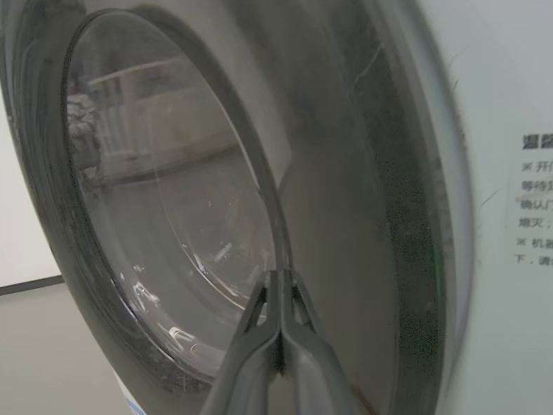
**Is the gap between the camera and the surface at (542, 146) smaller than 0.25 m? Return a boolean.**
true

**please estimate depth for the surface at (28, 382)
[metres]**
0.858 m

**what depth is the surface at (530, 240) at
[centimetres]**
10.8 cm

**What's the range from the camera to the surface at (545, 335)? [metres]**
0.112 m

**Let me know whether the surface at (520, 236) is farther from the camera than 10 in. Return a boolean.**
false

